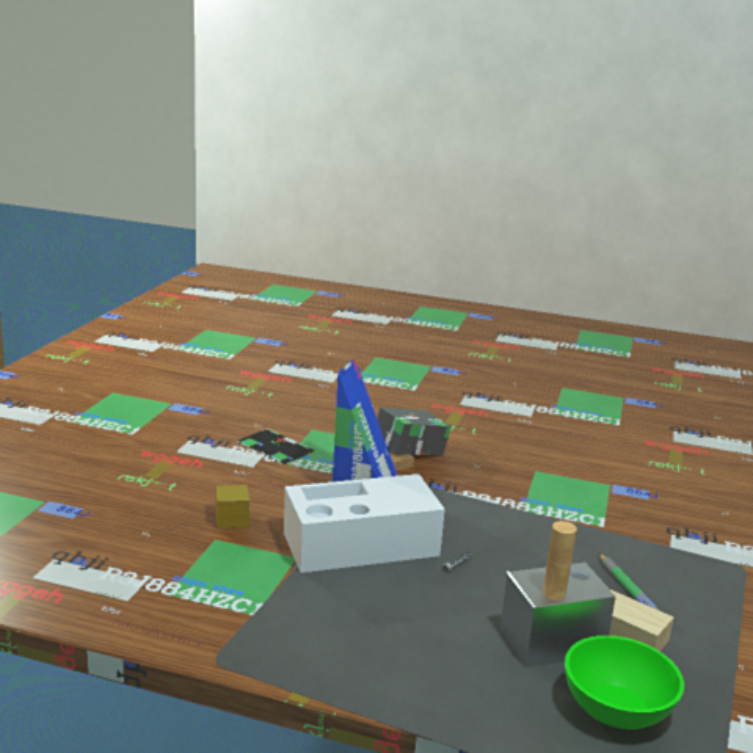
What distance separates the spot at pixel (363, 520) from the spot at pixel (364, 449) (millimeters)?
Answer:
119
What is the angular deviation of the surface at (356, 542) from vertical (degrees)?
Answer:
0
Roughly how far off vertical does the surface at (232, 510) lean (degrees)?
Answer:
0
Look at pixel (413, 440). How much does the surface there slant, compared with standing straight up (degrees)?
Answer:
0
